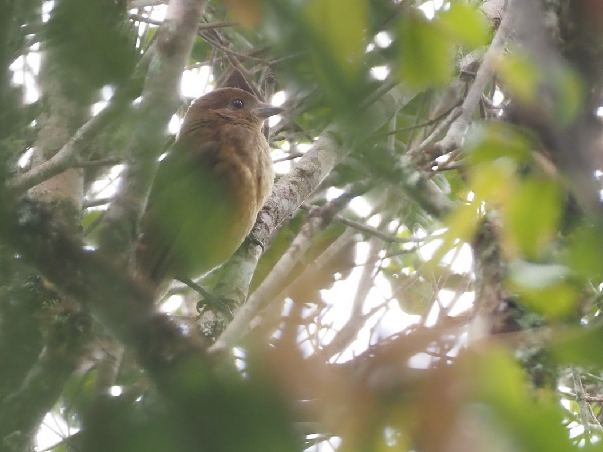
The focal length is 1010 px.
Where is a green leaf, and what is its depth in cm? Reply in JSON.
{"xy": [533, 216], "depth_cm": 47.6}
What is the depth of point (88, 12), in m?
0.436
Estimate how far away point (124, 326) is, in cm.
44.1
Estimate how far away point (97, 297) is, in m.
0.447
